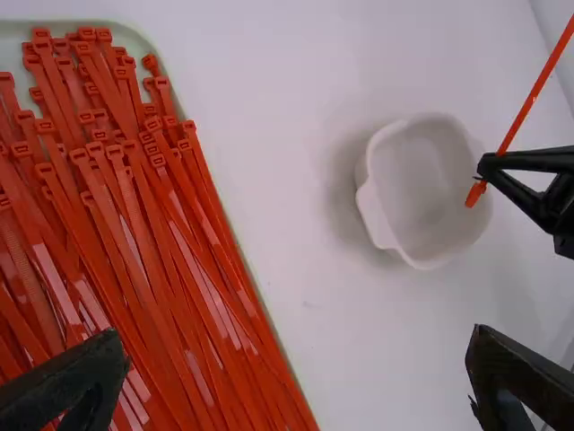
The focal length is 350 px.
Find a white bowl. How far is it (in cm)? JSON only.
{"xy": [413, 174], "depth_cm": 40.2}
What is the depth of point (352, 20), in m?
0.40
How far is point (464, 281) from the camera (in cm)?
42.2
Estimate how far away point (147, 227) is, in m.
0.23
